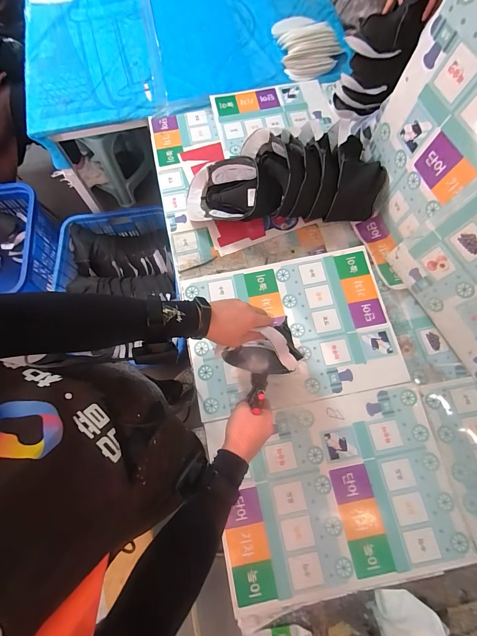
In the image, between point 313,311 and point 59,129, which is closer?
point 313,311

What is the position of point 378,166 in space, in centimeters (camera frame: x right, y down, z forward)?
(36.5, -39.4, 80.0)

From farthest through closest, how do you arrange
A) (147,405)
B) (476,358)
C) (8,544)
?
(476,358)
(147,405)
(8,544)

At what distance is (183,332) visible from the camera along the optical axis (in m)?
0.471

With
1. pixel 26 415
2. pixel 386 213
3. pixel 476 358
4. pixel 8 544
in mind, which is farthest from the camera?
pixel 386 213

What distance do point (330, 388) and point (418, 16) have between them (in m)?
1.044

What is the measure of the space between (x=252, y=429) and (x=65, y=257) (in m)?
1.261

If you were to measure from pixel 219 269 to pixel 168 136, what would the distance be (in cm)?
54.5

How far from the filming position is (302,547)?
638 mm

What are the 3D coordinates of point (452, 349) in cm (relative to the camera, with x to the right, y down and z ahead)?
(56.1, 8.5, 79.5)

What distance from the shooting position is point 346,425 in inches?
28.46

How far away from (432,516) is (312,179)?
35.87 inches

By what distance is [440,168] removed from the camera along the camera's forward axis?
0.654 meters

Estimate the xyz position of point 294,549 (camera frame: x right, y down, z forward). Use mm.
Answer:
(122, 513, 637)

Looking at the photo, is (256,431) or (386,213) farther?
(386,213)

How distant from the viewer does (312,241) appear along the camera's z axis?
88.7 cm

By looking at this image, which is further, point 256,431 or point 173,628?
point 256,431

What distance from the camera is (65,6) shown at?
1185 millimetres

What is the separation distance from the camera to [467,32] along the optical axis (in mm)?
537

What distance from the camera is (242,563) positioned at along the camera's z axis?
0.628 meters

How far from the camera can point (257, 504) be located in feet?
2.179

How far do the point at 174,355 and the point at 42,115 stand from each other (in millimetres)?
1107

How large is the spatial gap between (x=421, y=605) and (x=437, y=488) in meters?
0.232
